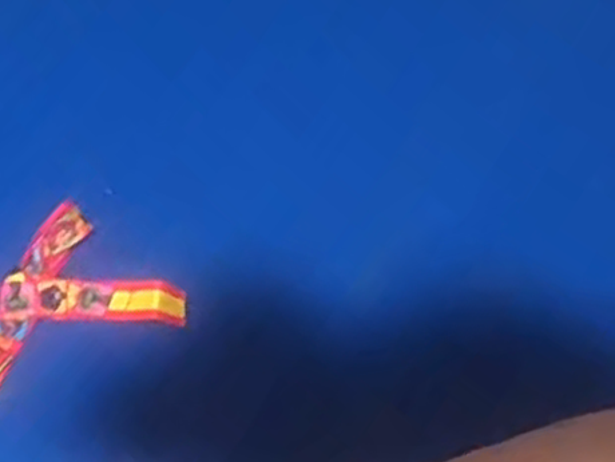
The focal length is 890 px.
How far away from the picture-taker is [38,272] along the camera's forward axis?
17.27 inches

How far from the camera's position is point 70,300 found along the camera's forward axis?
441 mm

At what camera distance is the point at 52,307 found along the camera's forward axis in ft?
1.436

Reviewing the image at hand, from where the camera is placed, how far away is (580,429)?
1.171 ft

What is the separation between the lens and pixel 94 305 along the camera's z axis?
43.8cm

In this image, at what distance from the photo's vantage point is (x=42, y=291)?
0.437 metres

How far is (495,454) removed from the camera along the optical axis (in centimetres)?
35.3

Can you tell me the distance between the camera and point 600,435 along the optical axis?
352mm

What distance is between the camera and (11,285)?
0.431 meters
